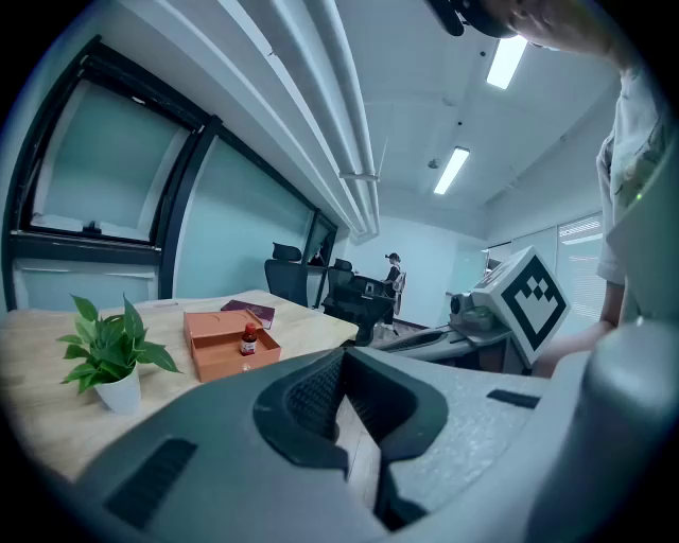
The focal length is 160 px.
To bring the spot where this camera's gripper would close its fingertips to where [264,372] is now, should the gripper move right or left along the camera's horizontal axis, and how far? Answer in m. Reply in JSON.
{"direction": "left", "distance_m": 0.047}

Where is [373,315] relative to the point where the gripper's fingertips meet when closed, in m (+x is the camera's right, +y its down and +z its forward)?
(0.285, 0.344, 1.260)

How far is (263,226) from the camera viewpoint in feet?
4.819

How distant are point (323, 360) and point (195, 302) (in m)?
0.886

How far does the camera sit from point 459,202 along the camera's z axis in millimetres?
3336

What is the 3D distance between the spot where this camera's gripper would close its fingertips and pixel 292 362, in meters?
0.044

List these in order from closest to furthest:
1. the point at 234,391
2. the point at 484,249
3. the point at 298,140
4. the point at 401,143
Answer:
the point at 234,391 → the point at 298,140 → the point at 401,143 → the point at 484,249

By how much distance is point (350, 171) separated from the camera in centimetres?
147.6

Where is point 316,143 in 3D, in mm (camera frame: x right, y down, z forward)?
(-204, -1080, 1146)

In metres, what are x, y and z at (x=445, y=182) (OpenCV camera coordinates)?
(1.752, -1.477, 2.223)

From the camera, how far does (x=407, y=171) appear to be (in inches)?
106.29

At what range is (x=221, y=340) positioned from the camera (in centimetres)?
41.2

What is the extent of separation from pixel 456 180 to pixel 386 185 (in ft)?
5.079

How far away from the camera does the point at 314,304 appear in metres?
3.221

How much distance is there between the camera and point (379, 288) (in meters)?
1.292

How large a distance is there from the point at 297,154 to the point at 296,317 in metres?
1.260

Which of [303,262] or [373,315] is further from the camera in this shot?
[303,262]

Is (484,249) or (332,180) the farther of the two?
(484,249)

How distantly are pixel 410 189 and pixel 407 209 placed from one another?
51.2 centimetres

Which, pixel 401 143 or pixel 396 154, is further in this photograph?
pixel 396 154

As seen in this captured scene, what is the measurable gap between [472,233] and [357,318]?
13.058 ft

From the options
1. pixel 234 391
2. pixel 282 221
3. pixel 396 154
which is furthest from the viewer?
pixel 396 154

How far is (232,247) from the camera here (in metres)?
1.195

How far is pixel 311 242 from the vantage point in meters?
2.368

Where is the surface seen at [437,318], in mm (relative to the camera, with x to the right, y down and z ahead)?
(2380, 1186, 3512)

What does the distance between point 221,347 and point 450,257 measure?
4389 millimetres

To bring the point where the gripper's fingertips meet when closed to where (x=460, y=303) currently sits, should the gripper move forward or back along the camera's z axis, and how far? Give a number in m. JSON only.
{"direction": "forward", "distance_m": 0.029}
